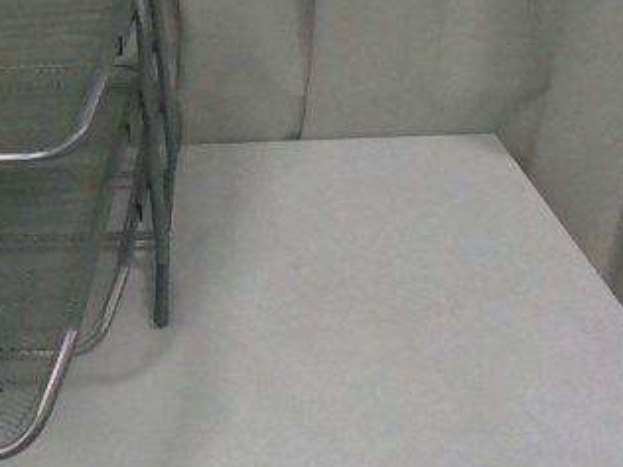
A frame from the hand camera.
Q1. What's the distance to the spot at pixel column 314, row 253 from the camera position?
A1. 59.1 cm.

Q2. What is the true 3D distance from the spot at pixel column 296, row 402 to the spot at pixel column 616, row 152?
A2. About 39.6 cm, straight-line.

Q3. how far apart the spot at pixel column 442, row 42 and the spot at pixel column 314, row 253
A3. approx 24.2 cm

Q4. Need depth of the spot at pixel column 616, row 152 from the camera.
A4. 70.0 cm, roughly.

